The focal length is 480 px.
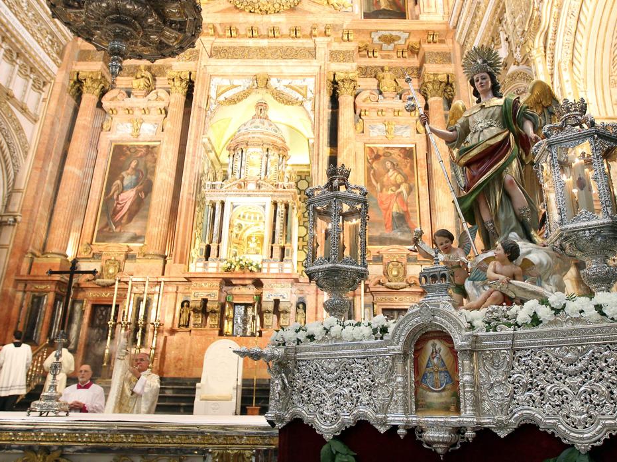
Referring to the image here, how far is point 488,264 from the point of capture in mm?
3305

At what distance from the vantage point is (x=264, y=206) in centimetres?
1214

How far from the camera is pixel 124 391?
6821 millimetres

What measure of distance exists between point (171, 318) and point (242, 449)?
7685mm

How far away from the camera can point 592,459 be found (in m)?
2.01

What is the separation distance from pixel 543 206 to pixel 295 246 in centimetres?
799

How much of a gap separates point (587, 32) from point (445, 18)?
756 centimetres

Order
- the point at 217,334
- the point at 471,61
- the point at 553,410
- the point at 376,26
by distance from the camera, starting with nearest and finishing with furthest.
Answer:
the point at 553,410 → the point at 471,61 → the point at 217,334 → the point at 376,26

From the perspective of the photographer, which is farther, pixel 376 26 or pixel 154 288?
pixel 376 26

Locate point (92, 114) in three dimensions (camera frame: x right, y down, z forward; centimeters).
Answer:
(-556, -302, 1280)

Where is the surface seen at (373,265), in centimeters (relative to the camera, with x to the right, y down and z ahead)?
(152, 79, 1117)

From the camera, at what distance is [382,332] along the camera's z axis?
2752mm

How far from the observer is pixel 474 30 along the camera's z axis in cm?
1105

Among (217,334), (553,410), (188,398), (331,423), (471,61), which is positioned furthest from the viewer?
(217,334)

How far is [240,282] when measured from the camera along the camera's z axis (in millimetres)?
10730

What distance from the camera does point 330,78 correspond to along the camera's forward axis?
42.4 feet

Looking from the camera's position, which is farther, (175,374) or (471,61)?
(175,374)

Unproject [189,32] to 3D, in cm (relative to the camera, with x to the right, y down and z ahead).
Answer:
(-166, -277, 684)

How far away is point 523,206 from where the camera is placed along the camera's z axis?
3.70 m

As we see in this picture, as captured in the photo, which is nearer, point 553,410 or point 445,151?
point 553,410

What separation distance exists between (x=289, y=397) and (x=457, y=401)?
103cm

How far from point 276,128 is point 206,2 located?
397 centimetres

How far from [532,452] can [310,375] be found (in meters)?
1.26
